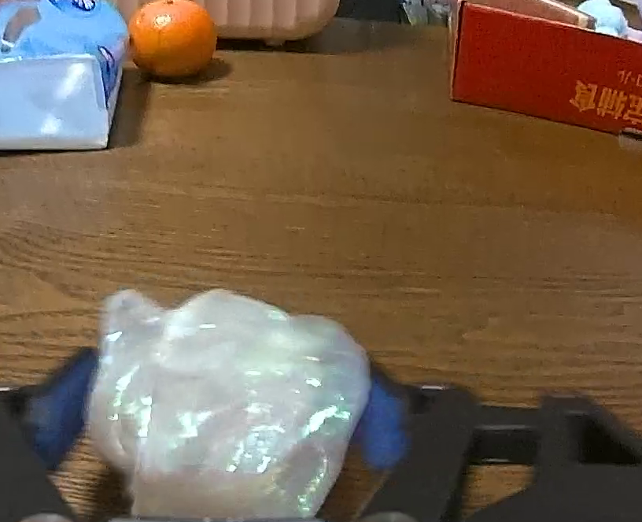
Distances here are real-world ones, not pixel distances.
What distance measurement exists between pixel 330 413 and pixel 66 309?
0.127m

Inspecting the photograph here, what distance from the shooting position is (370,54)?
46.6 centimetres

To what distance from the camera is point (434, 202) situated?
0.286m

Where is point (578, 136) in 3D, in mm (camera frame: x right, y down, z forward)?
(181, -81, 374)

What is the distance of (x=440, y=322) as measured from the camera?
0.218m

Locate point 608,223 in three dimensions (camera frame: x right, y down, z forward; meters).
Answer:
(0.154, -0.017, 0.287)

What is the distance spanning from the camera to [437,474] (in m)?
0.079

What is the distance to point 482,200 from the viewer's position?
0.957ft

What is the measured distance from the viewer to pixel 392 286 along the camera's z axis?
0.233m

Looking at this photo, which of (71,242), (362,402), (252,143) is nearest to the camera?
(362,402)

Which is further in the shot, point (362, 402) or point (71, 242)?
point (71, 242)

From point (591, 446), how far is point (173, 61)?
0.361m

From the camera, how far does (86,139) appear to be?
0.967ft

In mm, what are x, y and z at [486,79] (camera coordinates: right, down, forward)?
(118, -121, 383)

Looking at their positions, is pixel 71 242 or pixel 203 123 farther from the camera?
pixel 203 123

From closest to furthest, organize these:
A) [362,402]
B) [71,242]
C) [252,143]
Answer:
[362,402] < [71,242] < [252,143]

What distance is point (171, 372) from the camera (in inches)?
4.59

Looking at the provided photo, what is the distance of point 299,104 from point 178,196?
0.433ft

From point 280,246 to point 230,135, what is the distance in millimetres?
108

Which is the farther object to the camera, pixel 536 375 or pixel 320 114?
pixel 320 114

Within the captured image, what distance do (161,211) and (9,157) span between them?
0.107 m

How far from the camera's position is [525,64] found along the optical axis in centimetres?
37.0

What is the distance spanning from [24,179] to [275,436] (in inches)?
8.89
